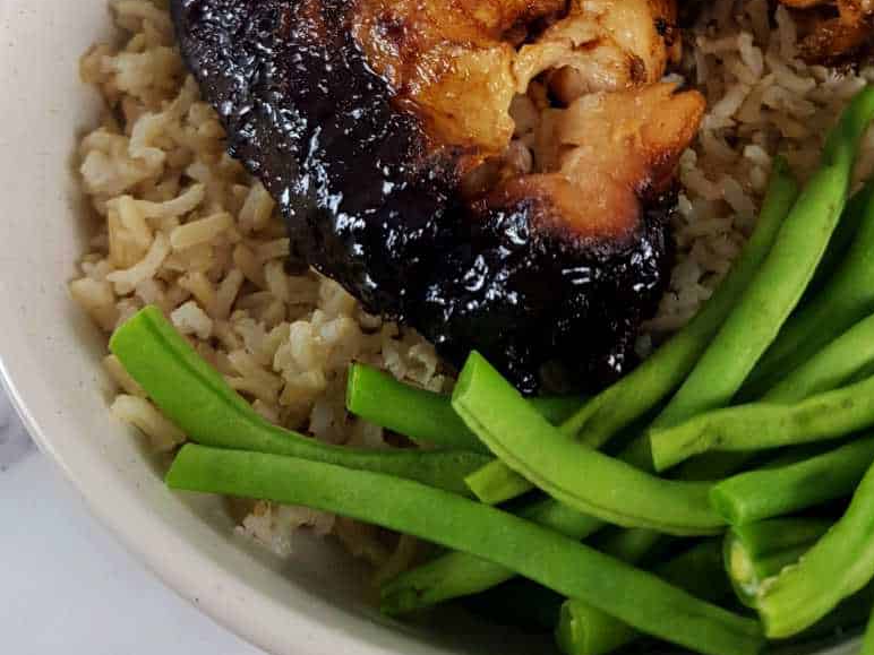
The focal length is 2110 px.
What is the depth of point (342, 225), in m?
0.323
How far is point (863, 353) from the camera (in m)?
0.308
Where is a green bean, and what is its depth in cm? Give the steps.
Pixel: (471, 536)
Opposite edges: (185, 449), (759, 636)
Size in pixels = √((759 − 185)² + (636 − 449)²) = 604 px
Real size ≈ 8.6 cm
Distance = focal length × real size / size in pixels = 2110 × 8.6 / 604 = 30.0 cm
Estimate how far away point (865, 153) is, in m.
0.348
